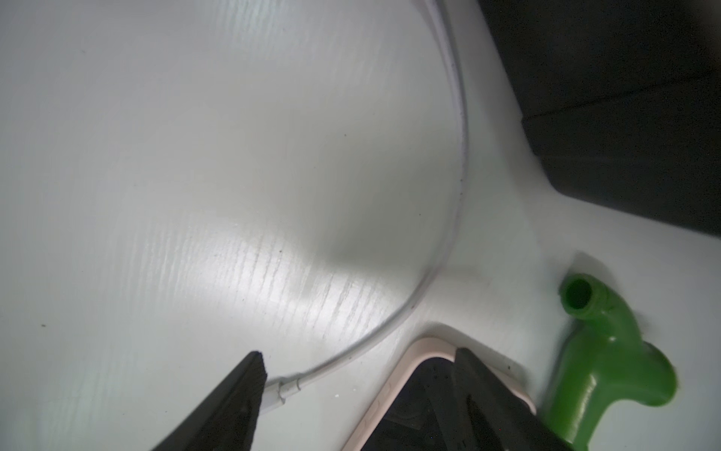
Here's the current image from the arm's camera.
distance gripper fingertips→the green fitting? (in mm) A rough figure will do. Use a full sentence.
The straight-line distance between the gripper tips and the green fitting is 124 mm.

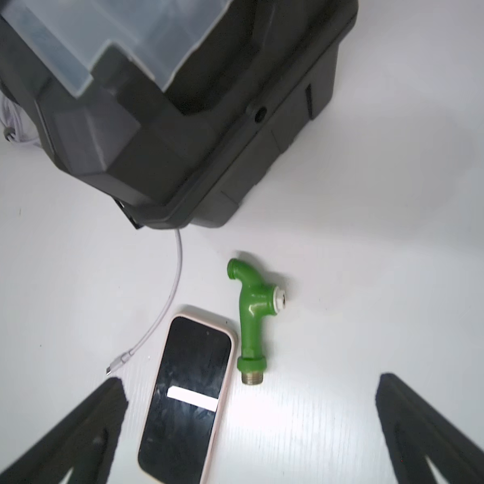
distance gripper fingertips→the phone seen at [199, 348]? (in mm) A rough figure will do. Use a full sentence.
The straight-line distance between the gripper tips and the phone is 192 mm.

